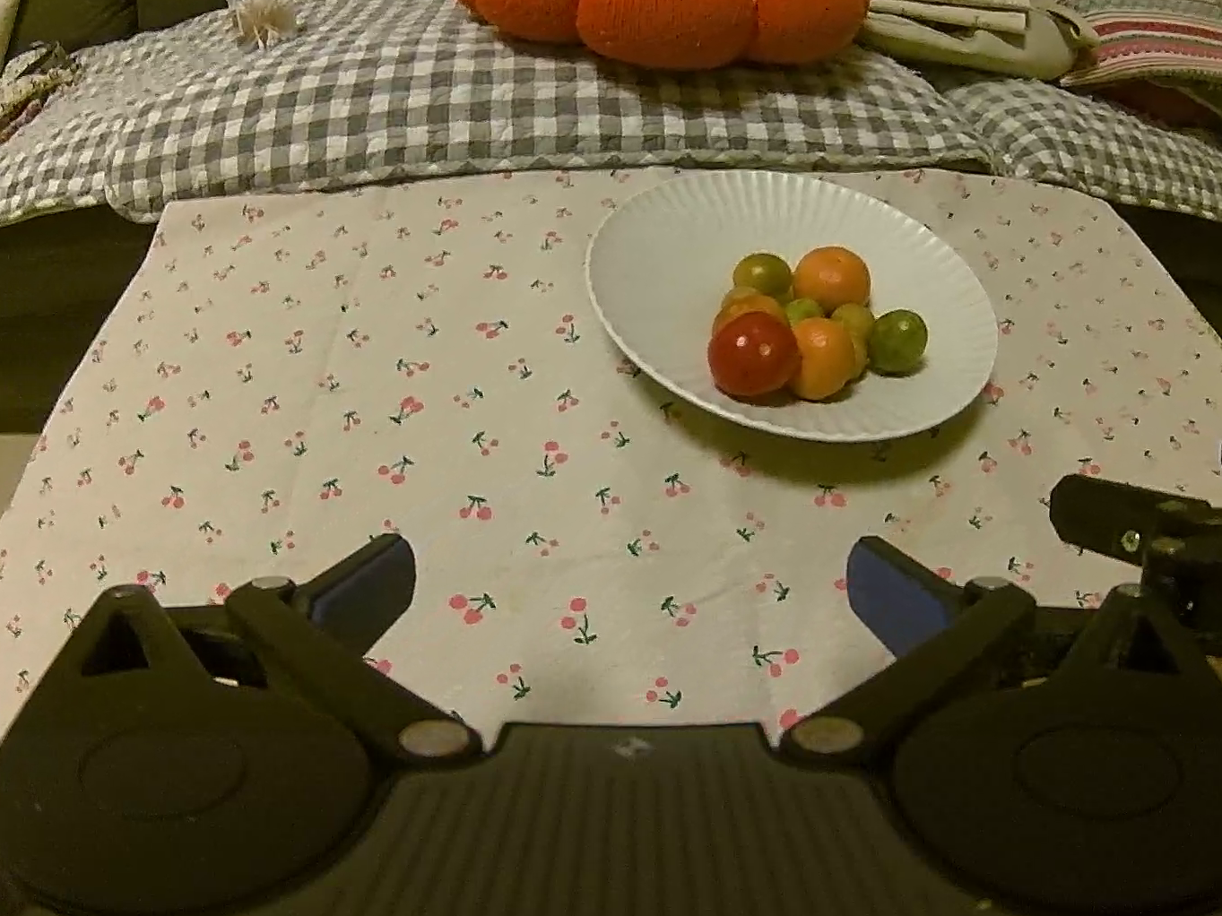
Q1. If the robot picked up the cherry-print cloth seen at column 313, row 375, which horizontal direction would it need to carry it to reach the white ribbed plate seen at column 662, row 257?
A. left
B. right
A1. B

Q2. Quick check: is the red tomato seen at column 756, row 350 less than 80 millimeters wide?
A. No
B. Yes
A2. B

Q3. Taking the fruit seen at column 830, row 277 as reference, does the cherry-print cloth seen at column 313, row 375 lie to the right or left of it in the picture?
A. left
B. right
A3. A

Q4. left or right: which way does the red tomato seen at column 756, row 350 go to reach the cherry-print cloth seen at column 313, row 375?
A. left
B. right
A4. A

